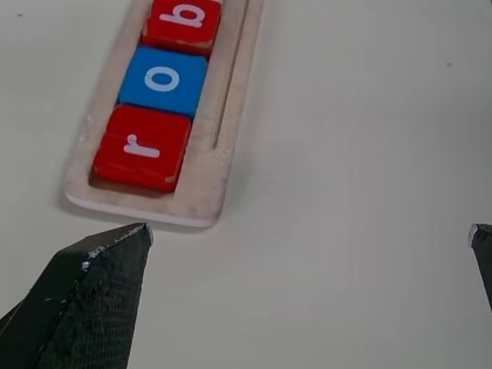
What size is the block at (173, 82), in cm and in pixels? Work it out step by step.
True size: about 3.1 cm
Edge pixels: (127, 72), (200, 88)
Apparent size = sqrt((200 - 127)^2 + (88 - 72)^2) = 75 px
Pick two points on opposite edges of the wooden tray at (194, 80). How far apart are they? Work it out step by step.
True size: about 6.0 cm
Edge pixels: (107, 63), (245, 91)
Apparent size = sqrt((245 - 107)^2 + (91 - 63)^2) = 141 px
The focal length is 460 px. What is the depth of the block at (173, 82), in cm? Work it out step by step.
Depth = focal length * true size / apparent size = 460 * 3.1 / 75 = 19.0 cm
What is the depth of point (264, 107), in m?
0.205
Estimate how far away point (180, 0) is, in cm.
21.2
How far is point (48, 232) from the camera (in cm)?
16.3
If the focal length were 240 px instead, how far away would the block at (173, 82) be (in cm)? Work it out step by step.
Depth = focal length * true size / apparent size = 240 * 3.1 / 75 = 9.9 cm
